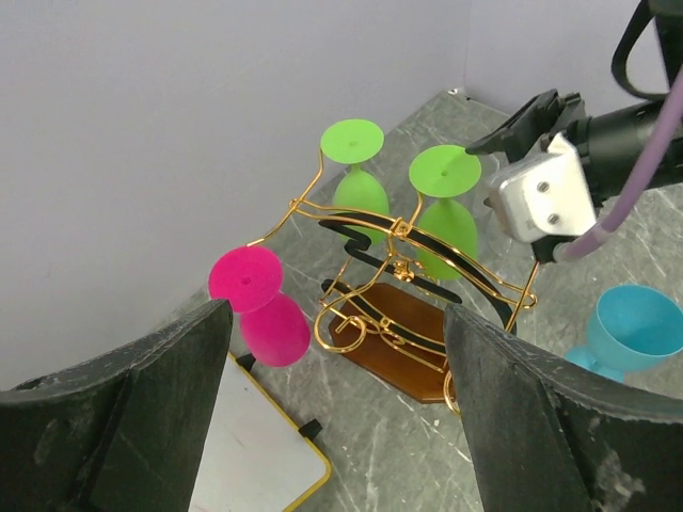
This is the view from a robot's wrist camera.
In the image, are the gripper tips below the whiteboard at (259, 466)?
No

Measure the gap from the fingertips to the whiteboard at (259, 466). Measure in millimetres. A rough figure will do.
About 435 millimetres

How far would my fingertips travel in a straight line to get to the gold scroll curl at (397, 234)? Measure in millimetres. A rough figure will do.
About 250 millimetres

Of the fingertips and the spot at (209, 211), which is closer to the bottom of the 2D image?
The fingertips

